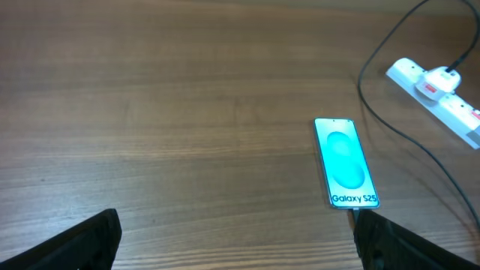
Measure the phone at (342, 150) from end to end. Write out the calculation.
Real size ≈ 14.5 cm
Endpoints: (335, 118), (356, 208)
Size in pixels = √((356 − 335)² + (208 − 118)²) = 92 px
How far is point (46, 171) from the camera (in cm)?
30.8
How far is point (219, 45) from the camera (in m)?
0.48
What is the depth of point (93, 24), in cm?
46.4
